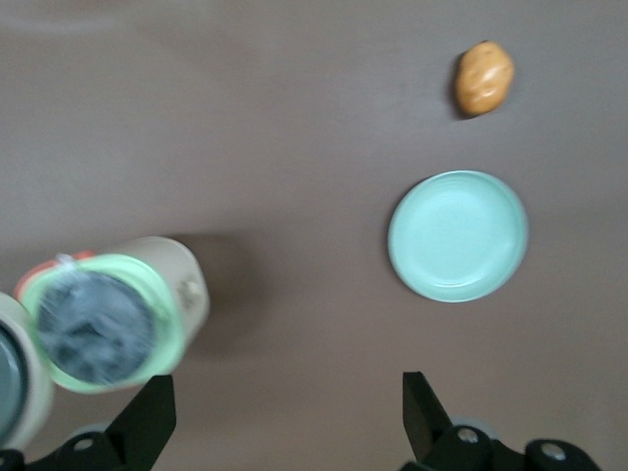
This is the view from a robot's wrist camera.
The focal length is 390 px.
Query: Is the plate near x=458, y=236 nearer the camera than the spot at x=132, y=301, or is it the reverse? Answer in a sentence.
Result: Comparing the plate near x=458, y=236 and the spot at x=132, y=301, the smaller distance from the camera belongs to the spot at x=132, y=301.
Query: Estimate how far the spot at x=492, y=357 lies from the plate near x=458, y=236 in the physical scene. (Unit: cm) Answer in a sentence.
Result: The plate near x=458, y=236 and the spot at x=492, y=357 are 21.8 cm apart.
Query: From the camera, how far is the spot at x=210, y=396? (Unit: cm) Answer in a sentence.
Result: The camera's distance to the spot at x=210, y=396 comes out to 65.3 cm.
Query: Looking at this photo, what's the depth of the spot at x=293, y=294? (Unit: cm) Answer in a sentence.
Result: Relative to the camera, the spot at x=293, y=294 sits at a depth of 61.4 cm.
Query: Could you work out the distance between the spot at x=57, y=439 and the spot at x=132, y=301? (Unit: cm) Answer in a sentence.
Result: The Euclidean distance from the spot at x=57, y=439 to the spot at x=132, y=301 measures 45.5 cm.
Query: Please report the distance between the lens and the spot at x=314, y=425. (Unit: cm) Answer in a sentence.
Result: Relative to the camera, the spot at x=314, y=425 sits at a depth of 65.8 cm.
